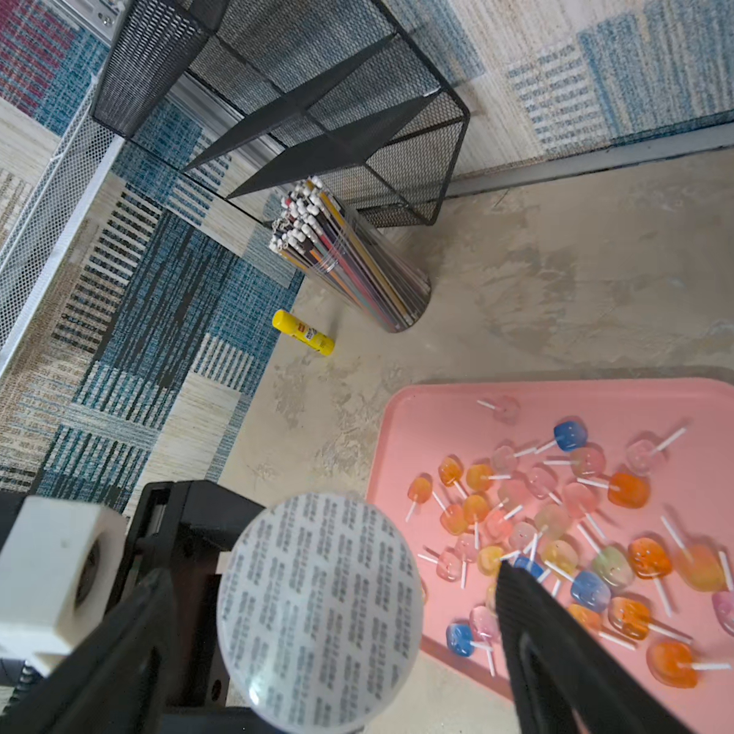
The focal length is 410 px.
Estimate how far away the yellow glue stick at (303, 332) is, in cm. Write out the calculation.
Real span: about 9.9 cm
Edges: (274, 316), (332, 349)
Span in the image = sqrt((332 - 274)^2 + (349 - 316)^2) = 67 px
Distance from the camera = focal length * real span / span in the image = 410 * 9.9 / 67 = 60.6 cm
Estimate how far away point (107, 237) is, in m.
0.626
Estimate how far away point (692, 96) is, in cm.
35.0
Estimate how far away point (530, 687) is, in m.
0.083
